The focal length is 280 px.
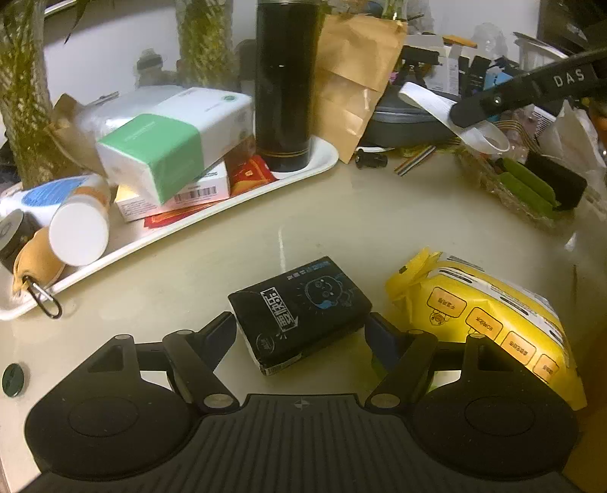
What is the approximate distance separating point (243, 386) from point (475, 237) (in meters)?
0.249

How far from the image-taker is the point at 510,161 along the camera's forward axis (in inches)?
11.47

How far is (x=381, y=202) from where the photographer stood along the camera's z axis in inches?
10.81

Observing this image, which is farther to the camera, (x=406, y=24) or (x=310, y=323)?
(x=406, y=24)

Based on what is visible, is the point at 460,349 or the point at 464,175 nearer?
the point at 460,349

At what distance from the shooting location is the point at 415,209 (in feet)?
0.890

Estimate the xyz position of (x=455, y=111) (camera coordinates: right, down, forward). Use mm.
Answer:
(107, -98, 156)

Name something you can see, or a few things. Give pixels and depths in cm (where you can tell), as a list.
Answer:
- white tray (304,175): 27.2 cm
- brown paper bag (353,76): 29.3 cm
- yellow wipes pack (489,315): 11.5 cm
- green-and-white tissue box (171,140): 18.3 cm
- black thermos (283,83): 23.6 cm
- small dark cap (13,379)

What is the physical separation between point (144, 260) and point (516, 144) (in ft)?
1.853

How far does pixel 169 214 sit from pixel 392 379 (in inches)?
9.08

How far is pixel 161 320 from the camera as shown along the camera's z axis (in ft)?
0.552

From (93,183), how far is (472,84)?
654 millimetres

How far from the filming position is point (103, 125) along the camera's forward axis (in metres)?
0.235

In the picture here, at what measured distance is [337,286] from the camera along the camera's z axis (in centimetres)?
15.1

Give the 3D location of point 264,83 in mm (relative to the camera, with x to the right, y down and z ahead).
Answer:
(-36, -165, 237)

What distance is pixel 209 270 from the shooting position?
0.663ft

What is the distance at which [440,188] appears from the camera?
0.998 feet

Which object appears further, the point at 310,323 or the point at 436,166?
the point at 436,166
